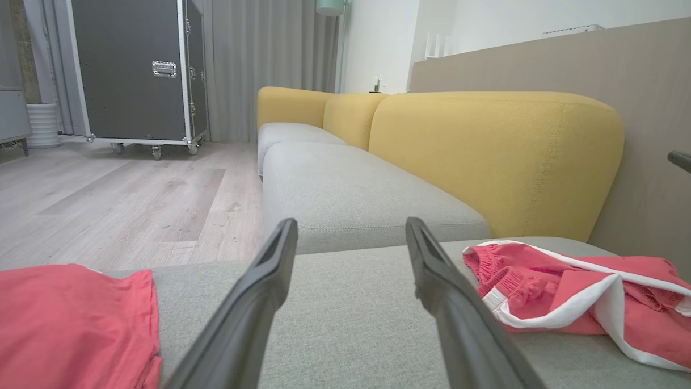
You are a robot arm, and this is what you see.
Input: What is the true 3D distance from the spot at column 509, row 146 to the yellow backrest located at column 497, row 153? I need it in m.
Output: about 0.04 meters
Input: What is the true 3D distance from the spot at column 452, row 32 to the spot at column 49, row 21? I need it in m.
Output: about 3.61 meters
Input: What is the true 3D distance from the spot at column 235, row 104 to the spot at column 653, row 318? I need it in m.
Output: about 3.58 meters
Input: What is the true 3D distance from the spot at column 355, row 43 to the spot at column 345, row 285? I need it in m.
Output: about 2.96 meters
